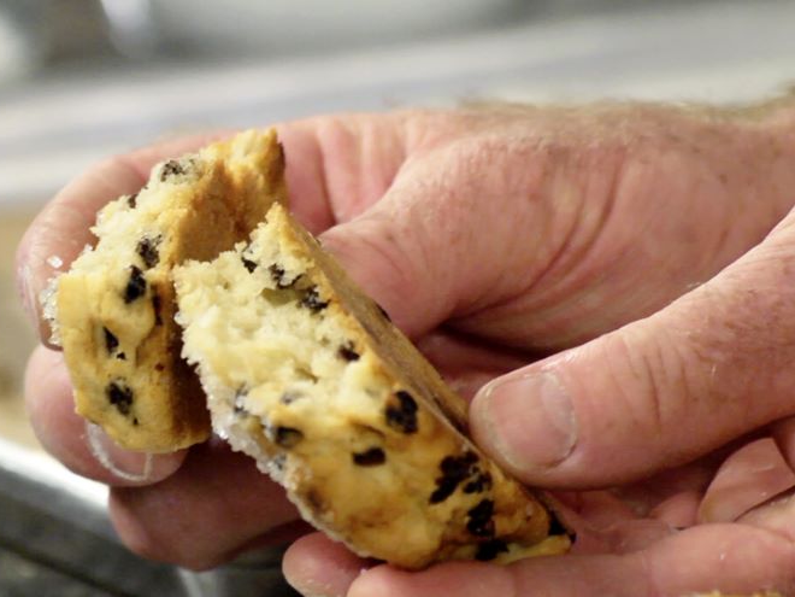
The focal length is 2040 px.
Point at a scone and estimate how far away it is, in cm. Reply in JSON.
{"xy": [345, 409], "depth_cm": 34.3}
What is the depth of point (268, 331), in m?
0.356
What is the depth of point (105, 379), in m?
0.368
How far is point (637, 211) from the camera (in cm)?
46.8
